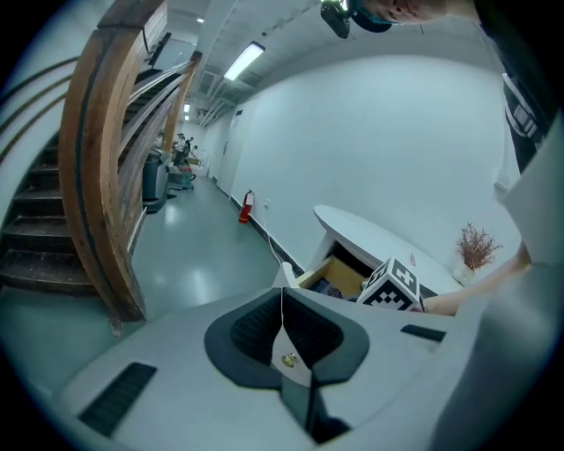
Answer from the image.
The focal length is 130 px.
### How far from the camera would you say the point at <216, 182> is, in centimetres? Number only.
370.1

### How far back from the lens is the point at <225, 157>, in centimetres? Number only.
296.7

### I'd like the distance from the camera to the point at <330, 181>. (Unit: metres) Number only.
1.020

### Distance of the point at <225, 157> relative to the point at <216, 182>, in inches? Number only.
40.1

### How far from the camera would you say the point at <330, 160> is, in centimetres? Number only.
100.8

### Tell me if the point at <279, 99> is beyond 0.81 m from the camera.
yes

